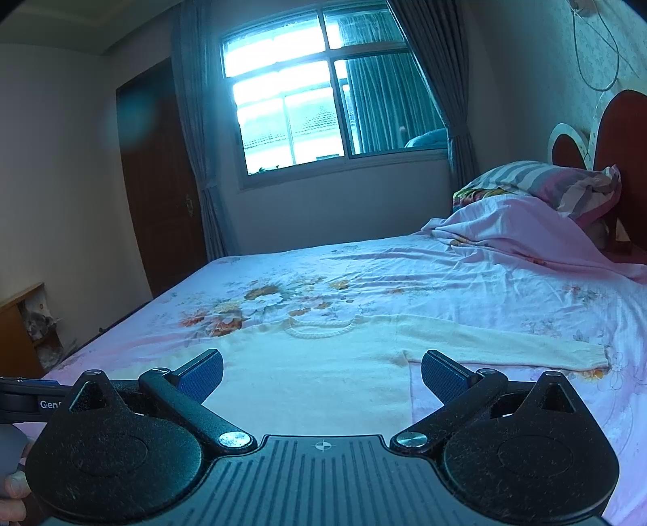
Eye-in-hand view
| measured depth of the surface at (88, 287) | 2.06 m |
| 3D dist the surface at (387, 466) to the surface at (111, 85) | 3.64 m |
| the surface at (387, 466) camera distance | 0.05 m |
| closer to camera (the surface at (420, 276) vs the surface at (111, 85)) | The surface at (420, 276) |
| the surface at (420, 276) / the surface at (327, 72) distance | 1.96 m |
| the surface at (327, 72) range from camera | 1.97 m |
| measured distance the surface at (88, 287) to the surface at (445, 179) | 3.06 m |
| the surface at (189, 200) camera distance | 2.34 m |
